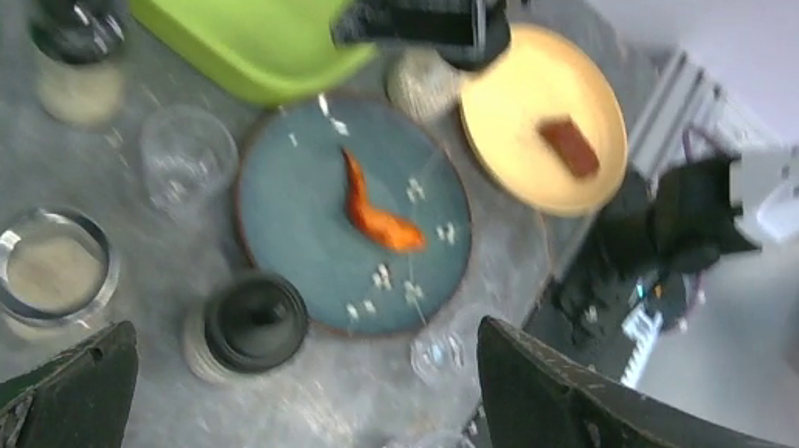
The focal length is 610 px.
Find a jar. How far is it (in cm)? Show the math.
Location: (81, 8)
Endpoints: (33, 40), (124, 42)
Apparent size = sqrt((124 - 33)^2 + (42 - 40)^2) = 91 px
True size ≈ 5.4 cm
Depth = focal length * true size / apparent size = 610 * 5.4 / 91 = 36.2 cm
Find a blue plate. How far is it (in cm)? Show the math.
Location: (360, 290)
Endpoints: (262, 125), (447, 300)
Apparent size = sqrt((447 - 262)^2 + (300 - 125)^2) = 255 px
True size ≈ 21.0 cm
Depth = focal length * true size / apparent size = 610 * 21.0 / 255 = 50.2 cm
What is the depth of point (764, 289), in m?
0.681
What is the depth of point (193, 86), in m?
0.507
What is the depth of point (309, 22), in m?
0.560
